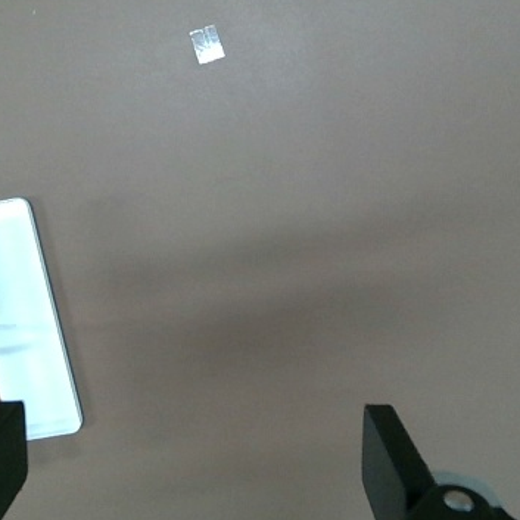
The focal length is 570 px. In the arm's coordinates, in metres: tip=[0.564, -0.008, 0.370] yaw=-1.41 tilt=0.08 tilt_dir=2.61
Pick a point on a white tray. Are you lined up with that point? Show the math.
White tray: at (0, 245)
Going straight down, the gripper lands at: (243, 205)
Gap right in the picture ~ -0.231 m
Gap up in the picture ~ -0.035 m
Picture right, in the arm's axes = (cos(yaw), sin(yaw)) = (cos(-1.41), sin(-1.41)) = (0.160, -0.987)
Picture up, in the arm's axes = (-sin(yaw), cos(yaw)) = (0.987, 0.160)
Move = gap right * picture right + gap up * picture up = -0.231 * (0.160, -0.987) + (-0.035) * (0.987, 0.160) = (-0.072, 0.222) m
Target = tip + move = (0.564, -0.008) + (-0.072, 0.222) = (0.492, 0.214) m
Distance to move = sqrt((-0.072)**2 + 0.222**2) = 0.233 m
Lined up (within 0.02 m)? 0.233 >= 0.02, so no
